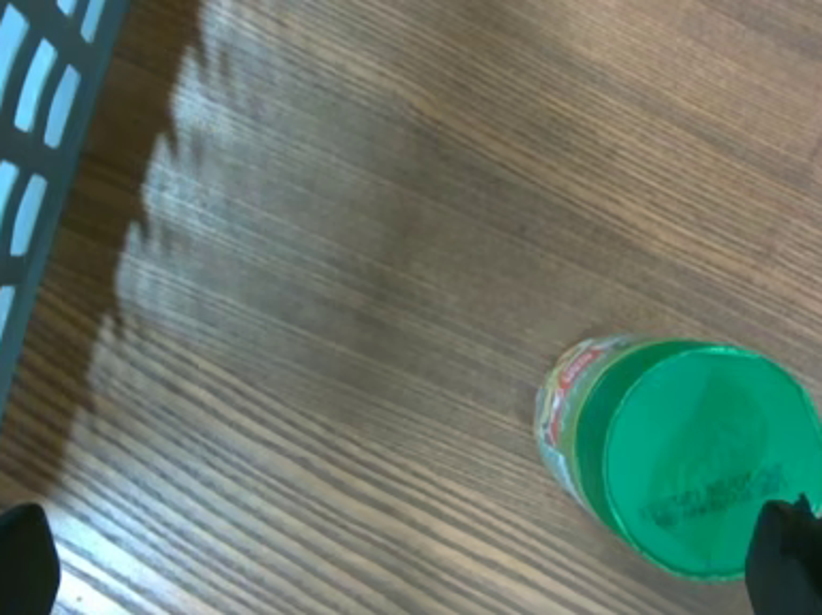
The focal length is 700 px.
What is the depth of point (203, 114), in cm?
27.4
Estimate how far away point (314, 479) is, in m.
0.272
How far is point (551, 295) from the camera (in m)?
0.277
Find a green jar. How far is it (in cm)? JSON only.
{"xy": [682, 436], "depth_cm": 19.2}
